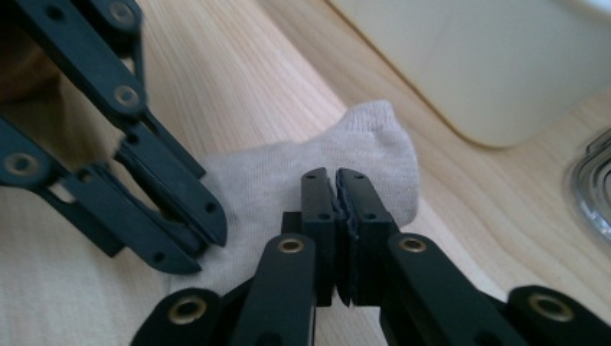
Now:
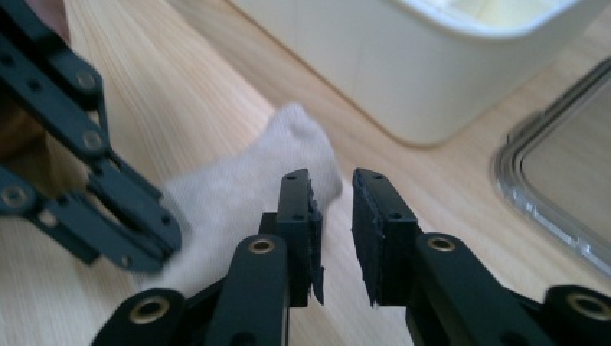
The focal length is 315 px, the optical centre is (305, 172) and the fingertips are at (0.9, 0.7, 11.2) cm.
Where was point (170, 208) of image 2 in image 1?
[213, 190]
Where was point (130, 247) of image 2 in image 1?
[164, 239]
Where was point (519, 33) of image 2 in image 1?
out of view
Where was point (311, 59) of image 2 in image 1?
[371, 30]
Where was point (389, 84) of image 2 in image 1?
[471, 73]
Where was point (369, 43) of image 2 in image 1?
[458, 21]
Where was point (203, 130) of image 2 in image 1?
[243, 97]
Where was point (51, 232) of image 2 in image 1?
[65, 212]
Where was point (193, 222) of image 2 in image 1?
[241, 212]
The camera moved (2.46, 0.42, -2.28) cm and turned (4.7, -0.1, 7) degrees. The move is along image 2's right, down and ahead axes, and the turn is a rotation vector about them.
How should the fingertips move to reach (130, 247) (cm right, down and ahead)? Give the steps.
Same point in image 1: (164, 239)
Lens distortion: small
With the camera's turn undone = (164, 239) rotated by (-4.7, 0.1, -7) degrees = (172, 284)
Shift in x = 172 - 130 = 42 px
Pixels from centre = 172 - 305 = -133 px
Depth = (focal length * move right - pixels from centre * move ahead) / shift = (315 * 2.46 - (-133) * (-2.28)) / 42 = (774.9 - 303.24) / 42 = 471.66 / 42 = 11.2 cm
Right of the camera = (x - centre x) * depth / focal length = (130 - 305) * 11.2 / 315 = -6.2 cm
Down from the camera = (y - centre y) * depth / focal length = (247 - 172) * 11.2 / 315 = 2.7 cm
From the fingertips = (right, down, depth) - fingertips = (-6.2, 2.7, 11.2) - (0.9, 0.7, 11.2) = (-7.1, 2.0, 0.0) cm
Between the fingers? no
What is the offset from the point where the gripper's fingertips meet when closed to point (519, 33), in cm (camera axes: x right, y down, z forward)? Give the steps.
Same point in image 1: out of view, so can't triangulate
Depth by eye ≈ 11.9 cm
Right of the camera = (x - centre x) * depth / focal length = (519 - 305) * 11.9 / 315 = 8.1 cm
Down from the camera = (y - centre y) * depth / focal length = (33 - 172) * 11.9 / 315 = -5.3 cm
From the fingertips = (right, down, depth) - fingertips = (8.1, -5.3, 11.9) - (0.9, 0.7, 11.2) = (7.2, -6.0, 0.7) cm
Between the fingers? no
